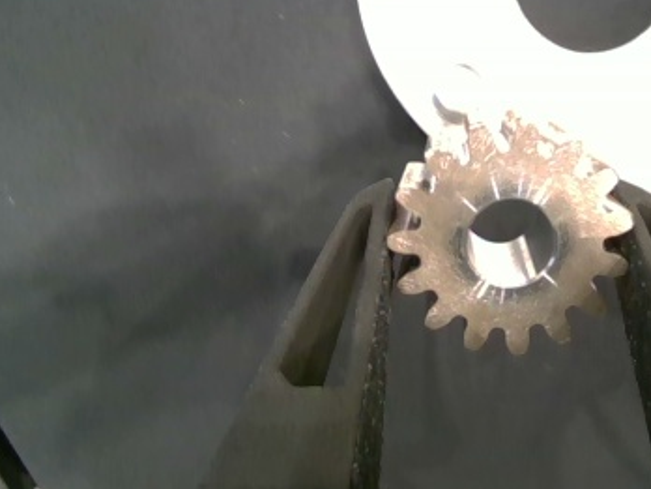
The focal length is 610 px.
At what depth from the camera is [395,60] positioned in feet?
0.575

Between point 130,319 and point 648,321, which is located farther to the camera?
point 130,319

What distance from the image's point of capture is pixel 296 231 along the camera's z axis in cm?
19.9

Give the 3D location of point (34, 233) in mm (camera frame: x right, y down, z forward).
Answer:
(-92, -4, 218)

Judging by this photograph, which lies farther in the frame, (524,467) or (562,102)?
(524,467)

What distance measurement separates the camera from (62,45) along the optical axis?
203mm

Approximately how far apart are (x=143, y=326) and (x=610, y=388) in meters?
0.156

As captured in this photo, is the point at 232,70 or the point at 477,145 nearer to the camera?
the point at 477,145

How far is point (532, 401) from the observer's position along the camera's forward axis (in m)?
0.193

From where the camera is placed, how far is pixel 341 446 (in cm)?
7.0

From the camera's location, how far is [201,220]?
0.672 feet

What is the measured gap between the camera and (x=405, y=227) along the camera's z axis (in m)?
0.104

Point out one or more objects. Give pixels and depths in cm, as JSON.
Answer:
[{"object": "white disc", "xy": [434, 2], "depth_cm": 17.0}, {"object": "smaller gear", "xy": [504, 250], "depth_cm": 10.5}]

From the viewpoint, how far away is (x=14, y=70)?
20.8cm

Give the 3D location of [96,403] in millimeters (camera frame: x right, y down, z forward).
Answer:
(-76, 54, 227)

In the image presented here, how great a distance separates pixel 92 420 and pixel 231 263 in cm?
7.6

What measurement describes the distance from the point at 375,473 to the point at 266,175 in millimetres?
125

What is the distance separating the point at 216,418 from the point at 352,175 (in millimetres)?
96
